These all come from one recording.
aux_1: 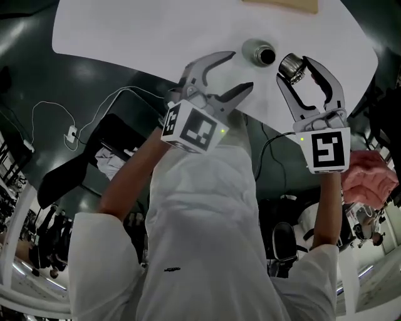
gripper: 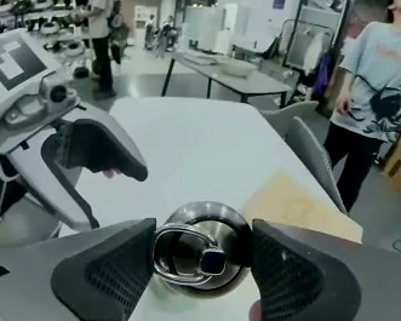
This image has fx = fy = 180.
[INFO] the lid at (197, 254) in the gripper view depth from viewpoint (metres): 0.11
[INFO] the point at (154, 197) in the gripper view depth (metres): 0.36
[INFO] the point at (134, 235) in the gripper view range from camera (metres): 0.09
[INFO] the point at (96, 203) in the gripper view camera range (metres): 0.32
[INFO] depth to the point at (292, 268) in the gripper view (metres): 0.08
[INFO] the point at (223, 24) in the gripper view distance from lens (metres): 3.48
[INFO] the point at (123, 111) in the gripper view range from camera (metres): 0.57
